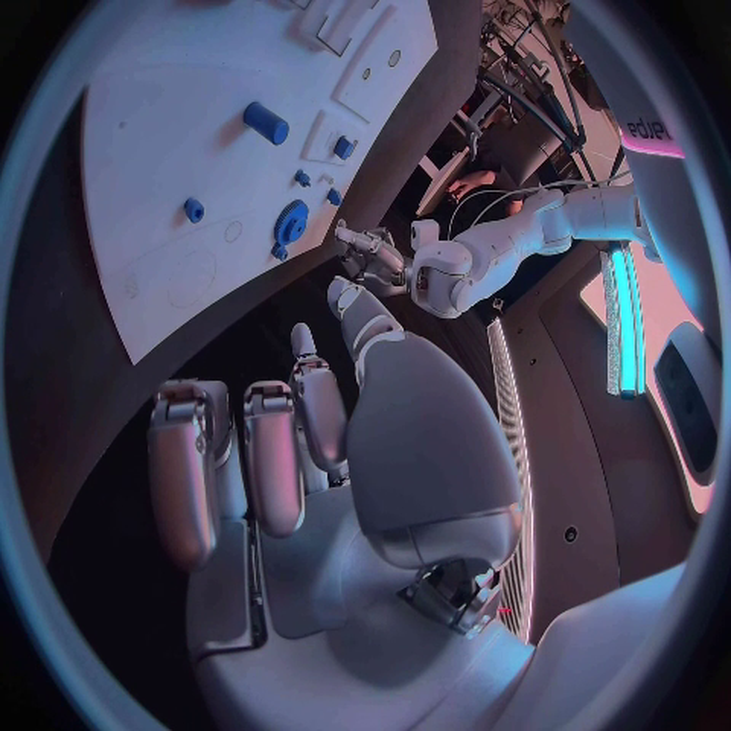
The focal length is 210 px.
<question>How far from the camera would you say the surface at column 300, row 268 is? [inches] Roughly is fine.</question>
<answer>Depth: 17 in.</answer>
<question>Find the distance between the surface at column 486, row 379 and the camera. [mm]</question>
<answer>1946 mm or so.</answer>
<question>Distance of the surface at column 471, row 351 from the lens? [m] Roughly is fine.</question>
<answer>Somewhere near 1.97 m.</answer>
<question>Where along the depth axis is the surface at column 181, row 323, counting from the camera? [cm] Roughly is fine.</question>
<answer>Close to 19 cm.</answer>
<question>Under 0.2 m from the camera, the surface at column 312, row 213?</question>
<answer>nope</answer>
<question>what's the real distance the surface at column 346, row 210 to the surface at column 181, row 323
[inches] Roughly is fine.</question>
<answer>Somewhere around 15 in.</answer>
